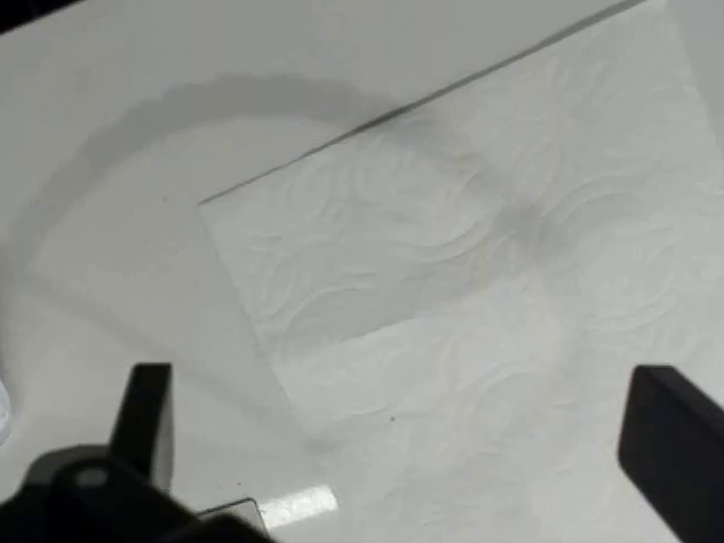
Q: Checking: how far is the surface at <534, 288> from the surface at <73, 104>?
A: 18.5 centimeters
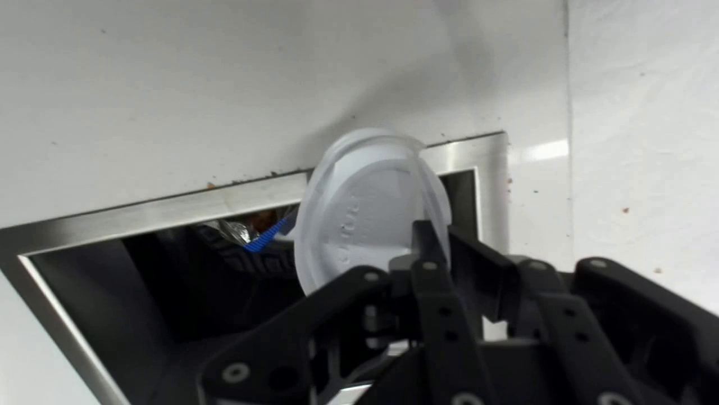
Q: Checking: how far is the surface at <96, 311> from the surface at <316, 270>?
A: 18.9 centimeters
